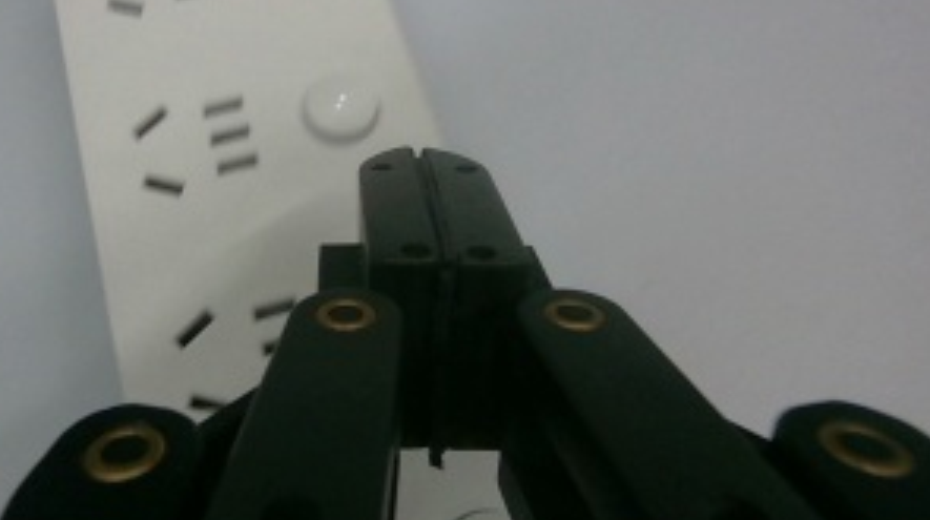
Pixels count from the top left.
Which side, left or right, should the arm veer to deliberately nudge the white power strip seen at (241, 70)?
left
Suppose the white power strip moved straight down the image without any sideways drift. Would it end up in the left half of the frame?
yes
